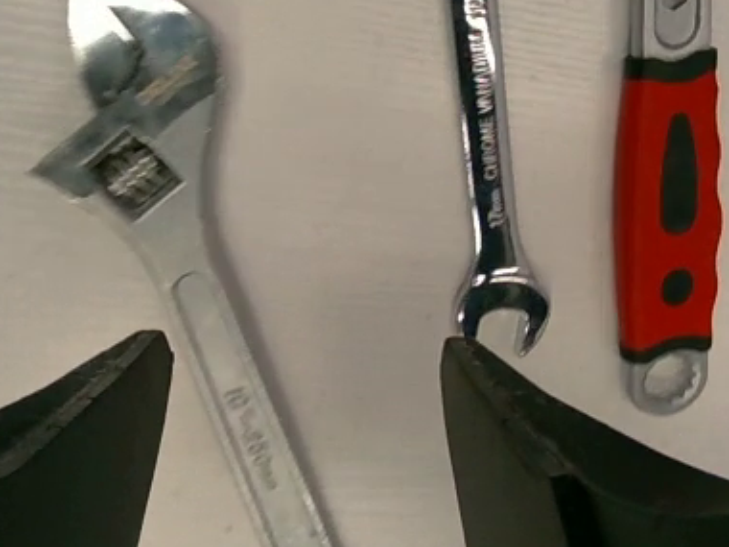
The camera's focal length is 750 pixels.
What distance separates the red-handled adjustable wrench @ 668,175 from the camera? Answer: 0.244 meters
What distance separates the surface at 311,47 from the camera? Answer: 0.223 meters
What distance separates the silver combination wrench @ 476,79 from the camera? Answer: 0.233 meters
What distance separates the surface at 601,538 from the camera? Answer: 0.065 meters
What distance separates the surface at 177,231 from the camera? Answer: 0.227 meters
